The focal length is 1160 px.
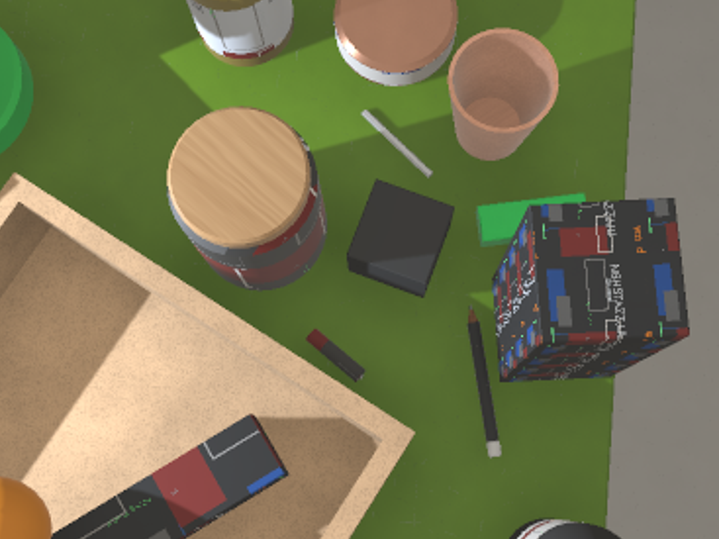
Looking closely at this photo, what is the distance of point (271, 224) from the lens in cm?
65.2

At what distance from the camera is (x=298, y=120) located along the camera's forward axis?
0.810 metres

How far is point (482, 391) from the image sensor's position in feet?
2.505

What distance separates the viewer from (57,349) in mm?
780

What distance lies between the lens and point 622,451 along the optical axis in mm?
1484

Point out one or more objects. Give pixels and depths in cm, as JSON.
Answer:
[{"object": "can", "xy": [396, 20], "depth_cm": 78.6}, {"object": "battery", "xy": [335, 355], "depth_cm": 76.8}, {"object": "cup", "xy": [500, 91], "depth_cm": 79.4}]
